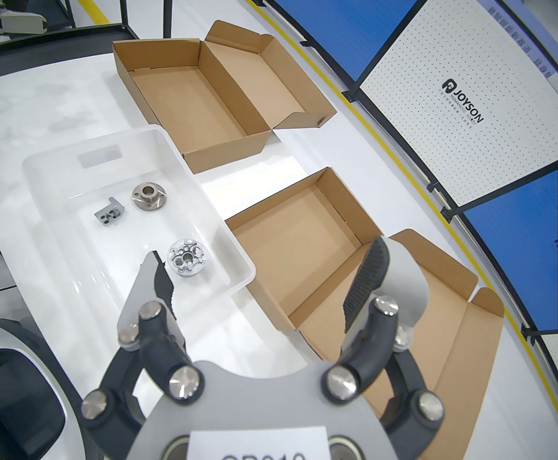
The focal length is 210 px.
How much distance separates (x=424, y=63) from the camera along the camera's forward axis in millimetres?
1414

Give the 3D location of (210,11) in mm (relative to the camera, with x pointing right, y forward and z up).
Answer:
(-531, 1612, 1858)

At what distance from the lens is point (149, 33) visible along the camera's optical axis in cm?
123.8

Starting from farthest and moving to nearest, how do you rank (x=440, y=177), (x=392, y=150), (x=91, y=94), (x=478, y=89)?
1. (x=392, y=150)
2. (x=440, y=177)
3. (x=478, y=89)
4. (x=91, y=94)

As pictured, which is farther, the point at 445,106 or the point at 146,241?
the point at 445,106

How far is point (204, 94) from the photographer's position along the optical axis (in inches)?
19.99

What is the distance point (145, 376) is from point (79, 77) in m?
0.588

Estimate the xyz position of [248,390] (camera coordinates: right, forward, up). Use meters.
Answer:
(-0.007, 0.056, -0.044)

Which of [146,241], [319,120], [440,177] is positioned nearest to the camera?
[146,241]

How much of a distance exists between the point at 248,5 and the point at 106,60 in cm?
236.1

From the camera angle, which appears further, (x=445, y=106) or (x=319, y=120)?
(x=445, y=106)

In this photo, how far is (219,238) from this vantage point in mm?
351

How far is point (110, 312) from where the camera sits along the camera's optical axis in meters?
0.296

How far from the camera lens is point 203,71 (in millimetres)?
527

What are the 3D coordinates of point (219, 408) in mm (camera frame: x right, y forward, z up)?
(-14, 52, -46)

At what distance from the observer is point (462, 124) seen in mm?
1415

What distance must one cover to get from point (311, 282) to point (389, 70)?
2.005 metres

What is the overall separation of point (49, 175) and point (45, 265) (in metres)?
0.141

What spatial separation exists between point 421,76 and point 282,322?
2.055 m

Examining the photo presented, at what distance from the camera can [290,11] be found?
1845mm

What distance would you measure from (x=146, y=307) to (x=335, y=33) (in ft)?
8.128

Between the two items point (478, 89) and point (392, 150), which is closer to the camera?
point (478, 89)

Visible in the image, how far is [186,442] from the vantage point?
4.6 centimetres
